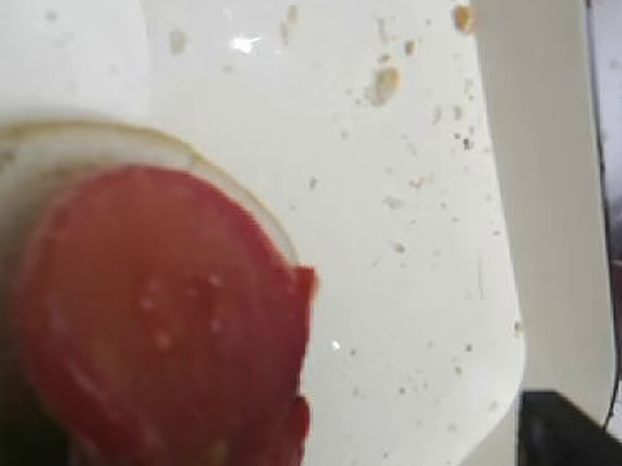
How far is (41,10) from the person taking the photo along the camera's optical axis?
0.405ft

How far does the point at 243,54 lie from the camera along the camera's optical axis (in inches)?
5.83

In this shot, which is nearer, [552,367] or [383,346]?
[383,346]

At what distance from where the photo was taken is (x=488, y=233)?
8.24 inches

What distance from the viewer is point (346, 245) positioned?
17.6 centimetres

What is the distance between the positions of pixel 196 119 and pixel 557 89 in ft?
0.282

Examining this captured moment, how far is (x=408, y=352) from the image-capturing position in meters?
0.199

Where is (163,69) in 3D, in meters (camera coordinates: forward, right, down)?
(0.139, -0.024, -0.027)

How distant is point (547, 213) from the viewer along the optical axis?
204 millimetres

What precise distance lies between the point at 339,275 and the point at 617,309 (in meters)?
0.097

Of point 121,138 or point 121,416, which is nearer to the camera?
point 121,416

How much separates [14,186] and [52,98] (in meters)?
0.018

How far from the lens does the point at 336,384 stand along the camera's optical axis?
0.605 feet

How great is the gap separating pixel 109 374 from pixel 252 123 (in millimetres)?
67

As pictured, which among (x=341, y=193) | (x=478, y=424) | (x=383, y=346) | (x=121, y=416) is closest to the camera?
(x=121, y=416)

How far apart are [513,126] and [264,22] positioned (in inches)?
2.91

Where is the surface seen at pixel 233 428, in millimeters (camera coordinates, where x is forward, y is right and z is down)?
(109, -10, 26)

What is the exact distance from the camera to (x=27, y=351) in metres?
0.098

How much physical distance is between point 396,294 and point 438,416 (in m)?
0.043

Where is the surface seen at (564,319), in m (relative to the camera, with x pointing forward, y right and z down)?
(0.220, 0.069, 0.023)

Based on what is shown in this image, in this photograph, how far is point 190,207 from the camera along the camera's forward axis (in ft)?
0.376

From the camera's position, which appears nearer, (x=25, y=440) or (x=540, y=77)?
(x=25, y=440)

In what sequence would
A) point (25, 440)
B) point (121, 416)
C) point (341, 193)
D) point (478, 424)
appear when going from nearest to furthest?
point (121, 416)
point (25, 440)
point (341, 193)
point (478, 424)
